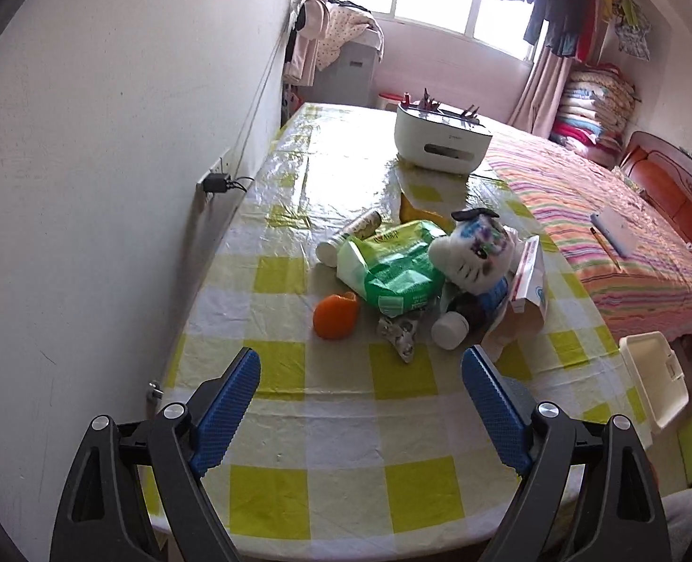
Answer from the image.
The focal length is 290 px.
Point (137, 106) sits 321 mm from the camera.
The distance of point (424, 109) from point (206, 423) is about 671 mm.
Point (219, 97) lies at roughly 636 mm from the camera.
Measured from the camera, point (424, 109) sits behind point (194, 440) by 482 mm.
Measured from the camera, the closer of point (410, 473) and point (225, 365) is point (410, 473).
